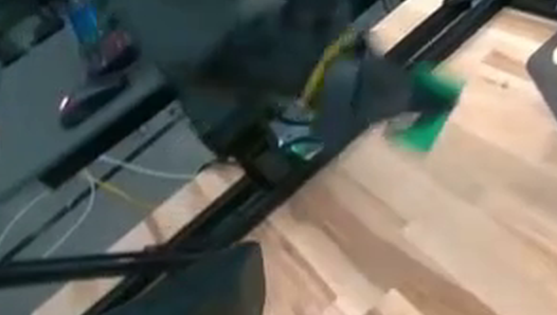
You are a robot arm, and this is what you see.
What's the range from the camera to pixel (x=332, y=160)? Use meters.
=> Depth: 0.768 m.
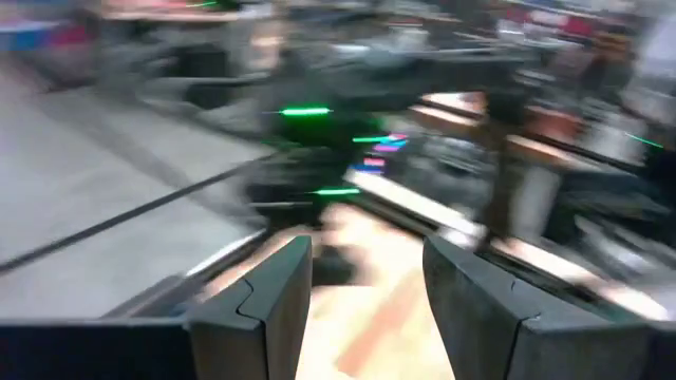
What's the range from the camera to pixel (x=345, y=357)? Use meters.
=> Depth: 0.499 m.
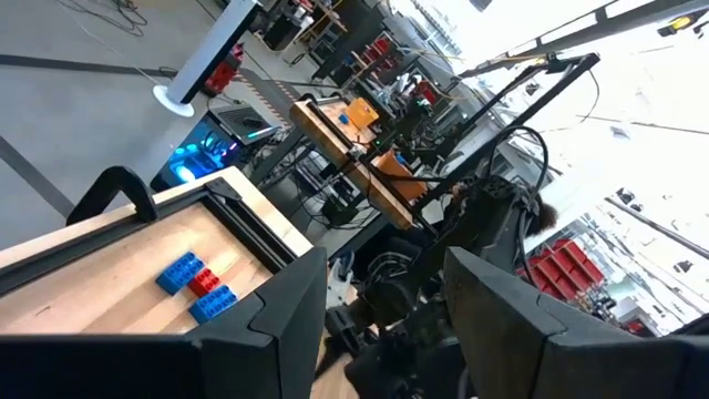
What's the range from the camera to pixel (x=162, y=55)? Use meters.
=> Depth: 2.837 m.
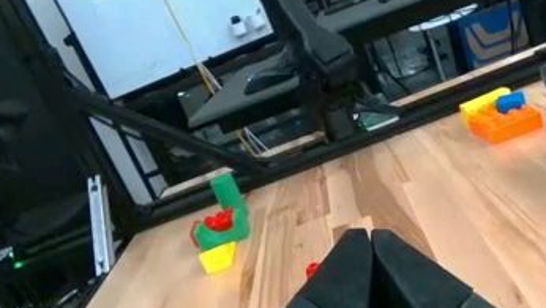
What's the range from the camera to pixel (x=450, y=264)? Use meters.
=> Depth: 0.411 m.
